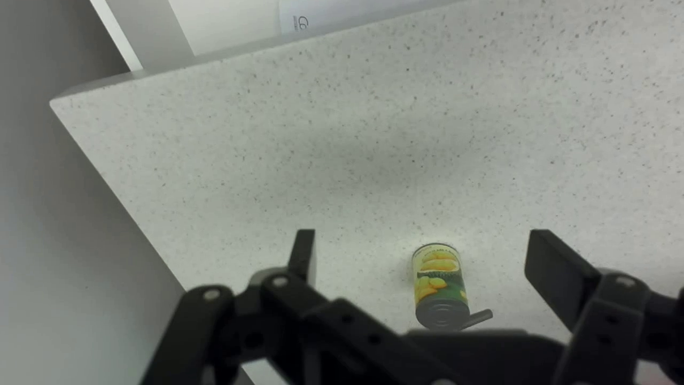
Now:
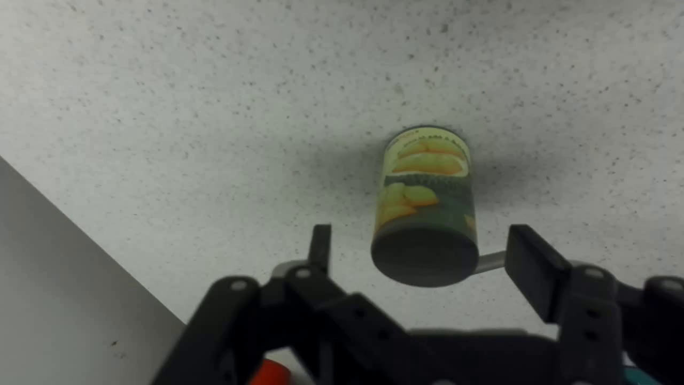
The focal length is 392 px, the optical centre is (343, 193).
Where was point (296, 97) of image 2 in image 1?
[365, 233]
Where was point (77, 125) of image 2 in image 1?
[231, 253]
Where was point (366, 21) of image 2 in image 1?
[402, 201]
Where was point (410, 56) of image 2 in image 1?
[424, 214]
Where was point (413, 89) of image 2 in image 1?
[426, 227]
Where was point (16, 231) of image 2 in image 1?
[149, 323]
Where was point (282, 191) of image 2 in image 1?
[350, 282]
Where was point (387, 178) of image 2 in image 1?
[418, 274]
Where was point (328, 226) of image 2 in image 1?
on the gripper
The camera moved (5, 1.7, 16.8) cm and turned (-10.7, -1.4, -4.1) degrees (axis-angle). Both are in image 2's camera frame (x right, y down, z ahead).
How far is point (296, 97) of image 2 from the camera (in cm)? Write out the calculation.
Same point in image 1: (365, 233)
Lens distortion: small
Corrected for the turn = (365, 233) rotated by (10.7, 1.4, 4.1) degrees = (374, 161)
Shift in x = 374 - 296 = 78 px
Pixels from centre = 374 - 343 = 31 px
Depth = (focal length × move right - pixels from centre × move ahead) / shift = (392 × 5 - 31 × 16.8) / 78 = (1960 - 520.8) / 78 = 1439.2 / 78 = 18.5 cm
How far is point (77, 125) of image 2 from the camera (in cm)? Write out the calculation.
Same point in image 1: (231, 253)
Lens distortion: small
Corrected for the turn = (231, 253) rotated by (10.7, 1.4, 4.1) degrees = (241, 172)
Shift in x = 241 - 77 = 164 px
Pixels from centre = 241 - 343 = -102 px
Depth = (focal length × move right - pixels from centre × move ahead) / shift = (392 × 5 - (-102) × 16.8) / 164 = (1960 - (-1713.6)) / 164 = 3673.6 / 164 = 22.4 cm
